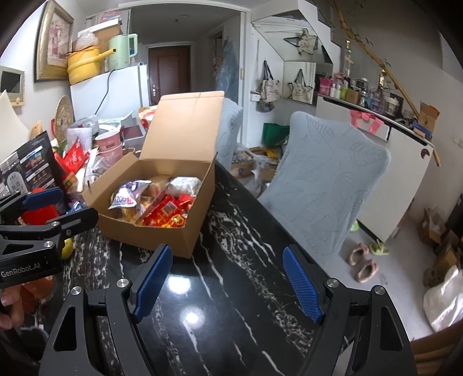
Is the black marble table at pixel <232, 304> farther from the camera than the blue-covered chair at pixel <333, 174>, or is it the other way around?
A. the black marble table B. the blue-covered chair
B
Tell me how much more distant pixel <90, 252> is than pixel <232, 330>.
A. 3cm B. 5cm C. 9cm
C
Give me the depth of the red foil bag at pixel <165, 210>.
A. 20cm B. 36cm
B
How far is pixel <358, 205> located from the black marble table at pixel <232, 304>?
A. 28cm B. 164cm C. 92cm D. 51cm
D
